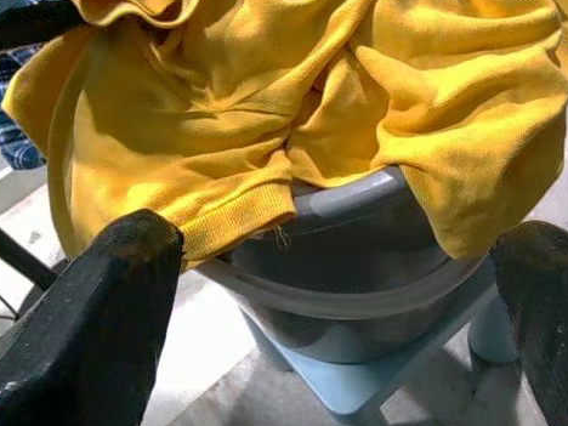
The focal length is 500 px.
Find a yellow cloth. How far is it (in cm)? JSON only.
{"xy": [238, 71], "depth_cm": 24.6}
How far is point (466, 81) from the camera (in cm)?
23.1
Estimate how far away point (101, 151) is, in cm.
24.2
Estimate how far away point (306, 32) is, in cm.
24.1
